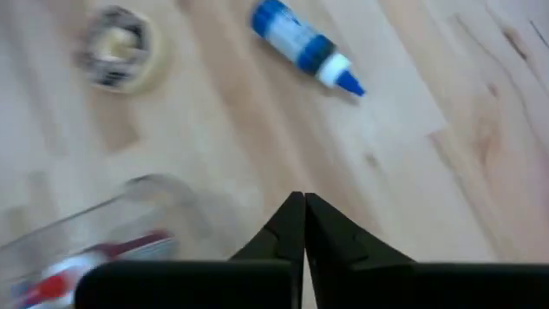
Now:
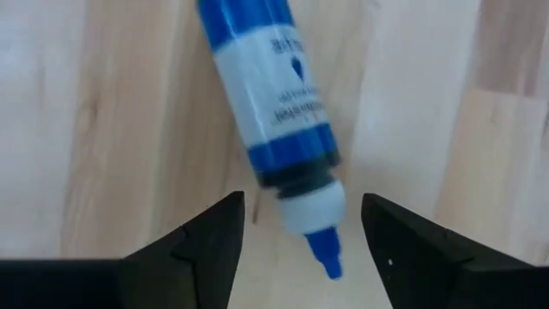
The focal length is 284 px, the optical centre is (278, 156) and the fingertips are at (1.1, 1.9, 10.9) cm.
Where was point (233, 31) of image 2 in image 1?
[266, 21]
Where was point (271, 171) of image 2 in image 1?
[309, 59]
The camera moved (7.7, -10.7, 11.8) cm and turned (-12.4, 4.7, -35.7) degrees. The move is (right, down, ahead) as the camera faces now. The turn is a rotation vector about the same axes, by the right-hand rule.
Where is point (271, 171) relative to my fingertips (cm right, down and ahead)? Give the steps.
Same point in image 1: (309, 59)
Lens distortion: small
With the camera's turn undone = (309, 59) rotated by (12.4, -4.7, 35.7) degrees = (363, 24)
Parallax in y = 24 − 171 = -147 px
Pixels from centre = 24 − 156 = -132 px
Depth = (focal length × move down − pixels from centre × move ahead) / parallax = (284 × (-10.7) − (-132) × 11.8) / (-147) = (-3038.8 − (-1557.6)) / (-147) = -1481.2 / (-147) = 10.1 cm
Right of the camera = (x − centre x) × depth / focal length = (271 − 278) × 10.1 / 284 = -0.2 cm
Down from the camera = (y − centre y) × depth / focal length = (171 − 156) × 10.1 / 284 = 0.5 cm
Offset = (right, down, depth) − fingertips = (-0.2, 0.5, 10.1) − (1.1, 1.9, 10.9) = (-1.3, -1.4, -0.8) cm
Would closing now pinch that exact spot? maybe
